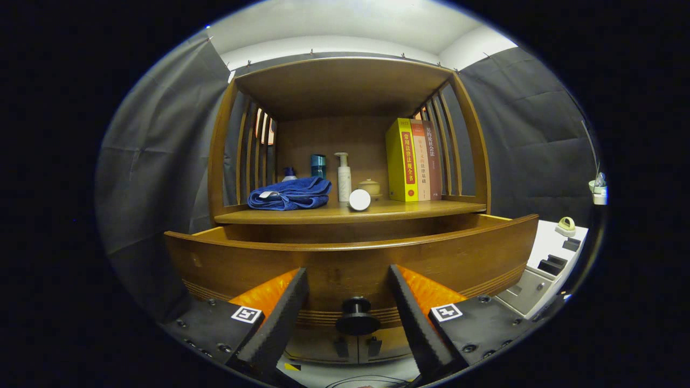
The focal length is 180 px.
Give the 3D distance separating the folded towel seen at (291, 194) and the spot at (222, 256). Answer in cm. 29.2 cm
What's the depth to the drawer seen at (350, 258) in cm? 15.1 cm
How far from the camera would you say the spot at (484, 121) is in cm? 112.1 cm
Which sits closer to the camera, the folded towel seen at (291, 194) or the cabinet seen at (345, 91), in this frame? The folded towel
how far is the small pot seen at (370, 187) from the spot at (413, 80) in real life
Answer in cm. 46.1 cm
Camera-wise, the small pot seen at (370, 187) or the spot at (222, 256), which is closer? The spot at (222, 256)
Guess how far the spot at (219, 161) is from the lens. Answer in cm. 32.3 cm
